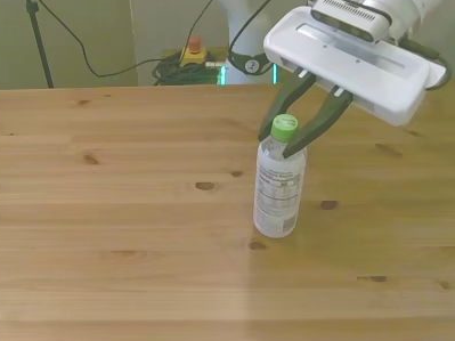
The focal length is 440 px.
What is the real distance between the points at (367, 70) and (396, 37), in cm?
5.1
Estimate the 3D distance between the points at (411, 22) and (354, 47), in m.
0.066
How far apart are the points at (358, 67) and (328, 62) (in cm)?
3.4
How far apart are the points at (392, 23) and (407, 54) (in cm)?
3.9
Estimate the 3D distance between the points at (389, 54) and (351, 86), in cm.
5.5
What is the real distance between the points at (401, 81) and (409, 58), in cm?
3.0
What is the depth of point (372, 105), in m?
0.501
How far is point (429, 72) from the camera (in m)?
0.466
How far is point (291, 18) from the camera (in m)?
0.568
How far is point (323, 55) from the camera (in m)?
0.527
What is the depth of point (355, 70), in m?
0.501
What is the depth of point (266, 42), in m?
0.571
